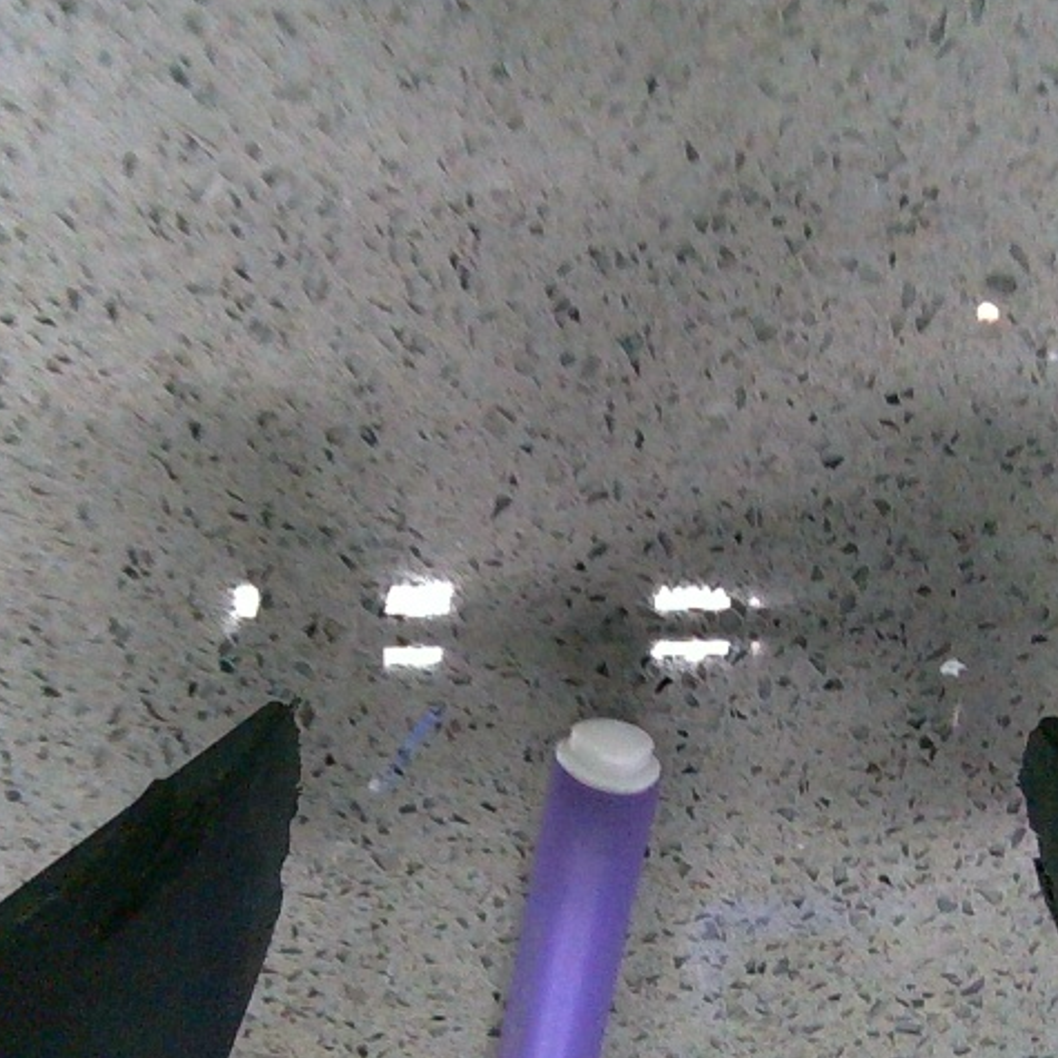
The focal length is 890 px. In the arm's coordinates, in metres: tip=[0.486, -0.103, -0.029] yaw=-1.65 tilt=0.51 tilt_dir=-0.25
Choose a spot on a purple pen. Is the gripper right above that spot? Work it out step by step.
Purple pen: pixel (602, 800)
Spot straight below the gripper: (618, 688)
Offset right in the picture ≈ -0.003 m
Offset up in the picture ≈ -0.013 m
Picture right, in the arm's axes = (cos(yaw), sin(yaw)) = (cos(-1.65), sin(-1.65)) = (-0.079, -0.997)
Picture up, in the arm's axes = (-sin(yaw), cos(yaw)) = (0.997, -0.079)
Move = offset right × picture right + offset up × picture up = -0.003 × (-0.079, -0.997) + (-0.013) × (0.997, -0.079) = (-0.013, 0.004) m
New position = tip + move = (0.486, -0.103) + (-0.013, 0.004) = (0.473, -0.099) m
Length of the move = √((-0.013)² + 0.004²) = 0.014 m
Lined up (within 0.02 m)? 0.014 < 0.02, so yes
